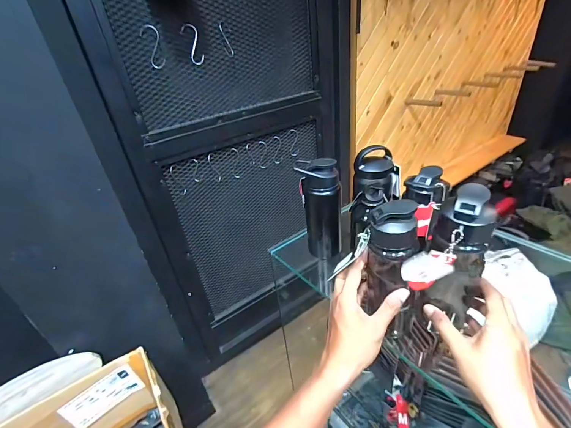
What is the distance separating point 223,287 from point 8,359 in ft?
2.796

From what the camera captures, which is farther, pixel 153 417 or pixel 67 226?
pixel 153 417

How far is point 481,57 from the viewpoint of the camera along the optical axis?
75.21 inches

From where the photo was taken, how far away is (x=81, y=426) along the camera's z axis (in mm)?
910

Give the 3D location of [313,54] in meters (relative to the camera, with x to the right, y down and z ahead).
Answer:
(0.114, -0.661, 1.222)

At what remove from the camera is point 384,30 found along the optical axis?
1.347m

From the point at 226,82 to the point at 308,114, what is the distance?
0.407 metres

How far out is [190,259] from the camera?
1.239 m

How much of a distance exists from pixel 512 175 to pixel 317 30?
6.878ft

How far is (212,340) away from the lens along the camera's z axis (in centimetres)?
148.5

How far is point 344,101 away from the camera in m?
1.413

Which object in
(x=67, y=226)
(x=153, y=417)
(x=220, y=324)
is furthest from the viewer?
(x=220, y=324)

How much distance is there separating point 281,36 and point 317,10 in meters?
0.180

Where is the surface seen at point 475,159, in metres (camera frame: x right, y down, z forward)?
(1.426, -0.405, 2.211)

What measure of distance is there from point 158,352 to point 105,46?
984mm

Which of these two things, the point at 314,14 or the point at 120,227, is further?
the point at 314,14

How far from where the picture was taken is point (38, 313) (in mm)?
827

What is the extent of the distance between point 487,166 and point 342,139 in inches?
55.56

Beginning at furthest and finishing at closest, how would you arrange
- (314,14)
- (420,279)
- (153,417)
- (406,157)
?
1. (406,157)
2. (314,14)
3. (153,417)
4. (420,279)

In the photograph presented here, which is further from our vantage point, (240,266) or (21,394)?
(240,266)

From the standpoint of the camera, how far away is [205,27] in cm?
96.5

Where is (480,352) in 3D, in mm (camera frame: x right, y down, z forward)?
(218, 155, 330)

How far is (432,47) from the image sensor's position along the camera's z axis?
1602mm
